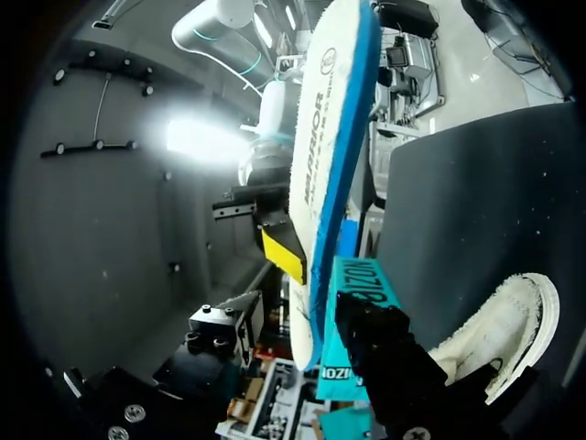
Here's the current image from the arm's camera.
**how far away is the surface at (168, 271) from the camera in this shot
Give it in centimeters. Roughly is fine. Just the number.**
240

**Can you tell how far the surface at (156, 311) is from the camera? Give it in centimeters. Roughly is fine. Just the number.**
209

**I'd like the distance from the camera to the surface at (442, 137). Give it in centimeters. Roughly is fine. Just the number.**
24

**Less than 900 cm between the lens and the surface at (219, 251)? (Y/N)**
Y

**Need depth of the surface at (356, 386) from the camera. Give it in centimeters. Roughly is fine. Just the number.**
33

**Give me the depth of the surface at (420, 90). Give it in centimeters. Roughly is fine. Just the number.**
125

